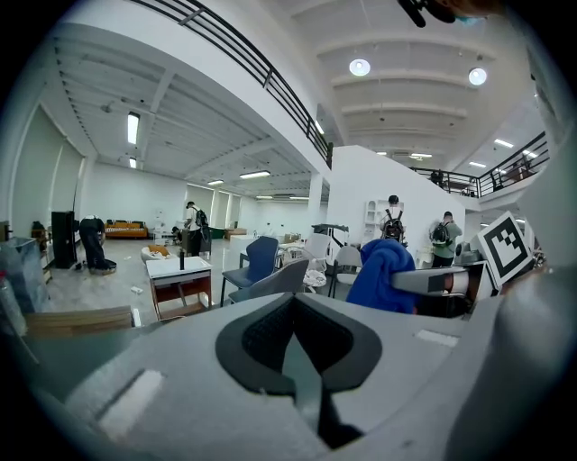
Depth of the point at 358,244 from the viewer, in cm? around 330.1 cm
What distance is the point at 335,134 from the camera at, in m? around 4.679 m
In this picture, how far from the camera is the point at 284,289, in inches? around 29.3 in
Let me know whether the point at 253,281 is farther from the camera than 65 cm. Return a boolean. true
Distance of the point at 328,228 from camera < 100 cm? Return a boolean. false
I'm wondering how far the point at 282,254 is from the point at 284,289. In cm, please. around 156.2 cm
